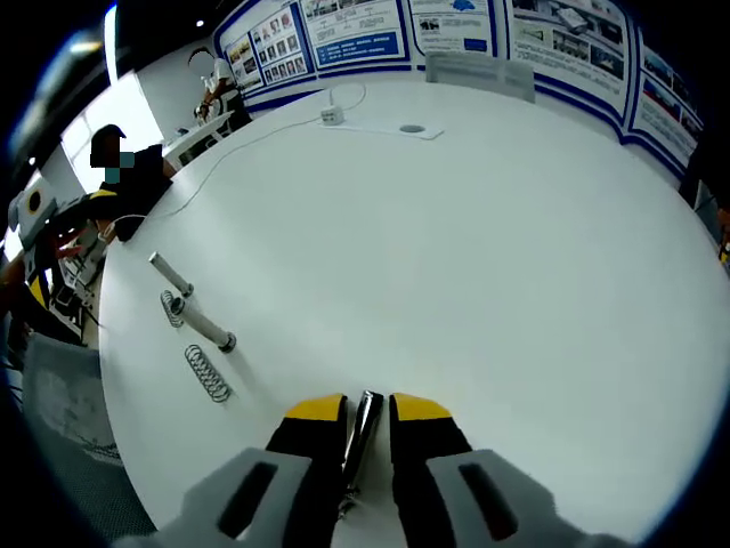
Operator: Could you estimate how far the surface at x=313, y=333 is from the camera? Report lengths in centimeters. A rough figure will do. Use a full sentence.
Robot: The camera is separated from the surface at x=313, y=333 by 15 centimeters.
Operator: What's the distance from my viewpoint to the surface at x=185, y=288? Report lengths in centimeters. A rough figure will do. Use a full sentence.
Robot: The surface at x=185, y=288 is at a depth of 19 centimeters.
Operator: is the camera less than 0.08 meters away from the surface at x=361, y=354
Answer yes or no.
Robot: no
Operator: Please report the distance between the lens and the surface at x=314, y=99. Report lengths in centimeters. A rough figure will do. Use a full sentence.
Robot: The surface at x=314, y=99 is at a depth of 67 centimeters.
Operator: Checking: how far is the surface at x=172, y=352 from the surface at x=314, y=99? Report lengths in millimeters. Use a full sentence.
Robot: The Euclidean distance from the surface at x=172, y=352 to the surface at x=314, y=99 measures 881 millimeters.
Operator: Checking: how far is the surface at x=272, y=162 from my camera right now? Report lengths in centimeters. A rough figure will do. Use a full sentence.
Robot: The surface at x=272, y=162 lies at roughly 34 centimeters from the camera.
